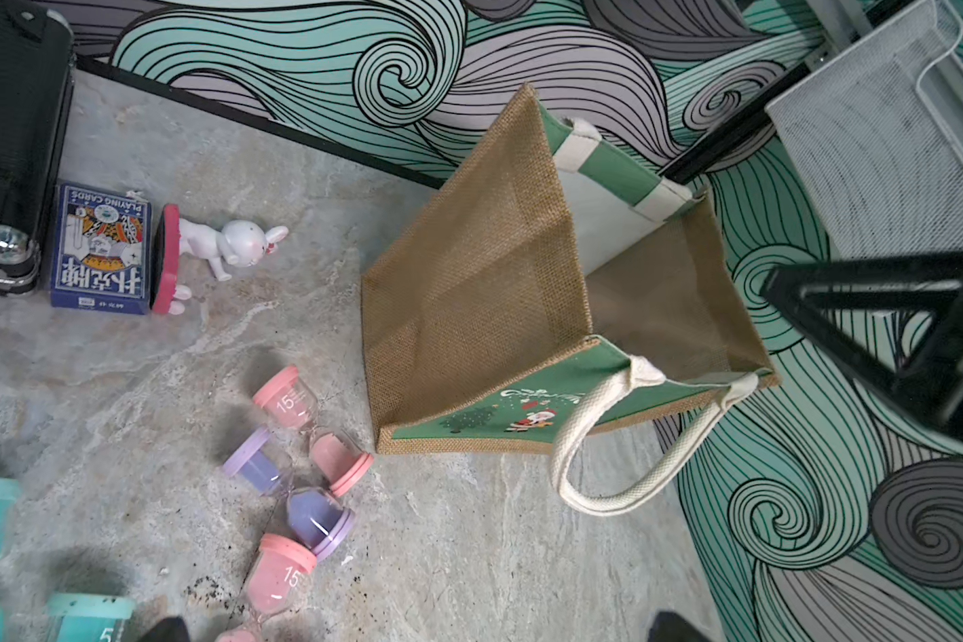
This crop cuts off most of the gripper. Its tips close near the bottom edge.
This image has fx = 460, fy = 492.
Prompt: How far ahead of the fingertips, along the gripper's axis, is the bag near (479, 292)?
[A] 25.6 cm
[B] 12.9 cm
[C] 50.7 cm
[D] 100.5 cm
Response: A

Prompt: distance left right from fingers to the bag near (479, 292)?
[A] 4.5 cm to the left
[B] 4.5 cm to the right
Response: B

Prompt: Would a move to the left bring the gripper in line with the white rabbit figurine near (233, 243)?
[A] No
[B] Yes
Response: B

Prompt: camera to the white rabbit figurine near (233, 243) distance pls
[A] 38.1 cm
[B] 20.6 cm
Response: A

